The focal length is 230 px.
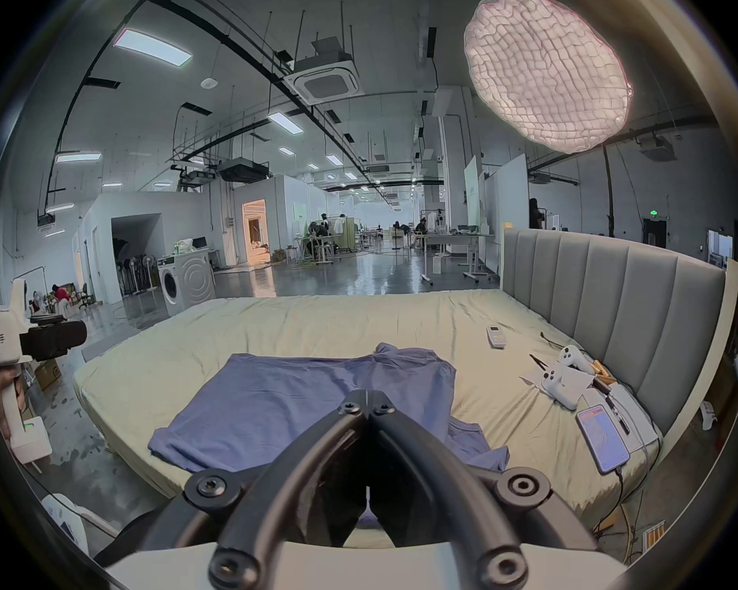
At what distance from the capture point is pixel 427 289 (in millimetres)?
3123

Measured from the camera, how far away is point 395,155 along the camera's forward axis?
7252mm

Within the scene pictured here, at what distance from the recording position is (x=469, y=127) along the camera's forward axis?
4.80 meters

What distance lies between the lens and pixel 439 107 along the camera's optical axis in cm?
355.6

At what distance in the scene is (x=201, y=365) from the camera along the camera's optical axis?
580 mm

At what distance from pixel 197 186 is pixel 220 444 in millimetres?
9236

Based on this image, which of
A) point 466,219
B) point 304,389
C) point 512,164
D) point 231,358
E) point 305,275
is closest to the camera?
point 304,389

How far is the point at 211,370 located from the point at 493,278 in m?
3.82

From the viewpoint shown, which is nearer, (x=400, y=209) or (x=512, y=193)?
(x=512, y=193)

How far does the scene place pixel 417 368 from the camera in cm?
55.3

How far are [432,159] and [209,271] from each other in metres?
7.33

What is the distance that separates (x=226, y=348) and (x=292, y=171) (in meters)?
8.32

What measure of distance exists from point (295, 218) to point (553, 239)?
7.70 meters

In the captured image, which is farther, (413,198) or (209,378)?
(413,198)

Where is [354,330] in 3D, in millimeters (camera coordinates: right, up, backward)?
(-53, -131, -816)

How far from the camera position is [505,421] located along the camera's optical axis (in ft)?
1.15

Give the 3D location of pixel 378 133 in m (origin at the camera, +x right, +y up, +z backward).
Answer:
(0.354, 5.974, -7.011)

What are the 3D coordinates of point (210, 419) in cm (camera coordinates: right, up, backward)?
(-34.9, -27.5, -37.0)

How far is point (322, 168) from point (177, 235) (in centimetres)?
556.5

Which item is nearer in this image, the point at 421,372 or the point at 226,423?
the point at 226,423

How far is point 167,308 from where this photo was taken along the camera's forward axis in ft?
7.67

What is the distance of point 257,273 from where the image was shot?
5.59 meters

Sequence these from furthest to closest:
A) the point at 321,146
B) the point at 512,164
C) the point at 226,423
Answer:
1. the point at 321,146
2. the point at 512,164
3. the point at 226,423
